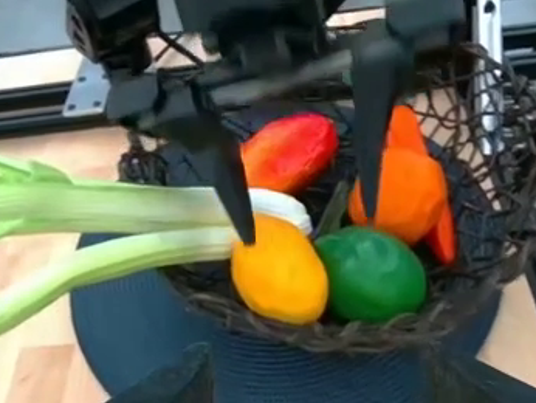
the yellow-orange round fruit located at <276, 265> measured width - 6 cm
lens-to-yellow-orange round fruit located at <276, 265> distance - 32 cm
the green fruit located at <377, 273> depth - 34 cm
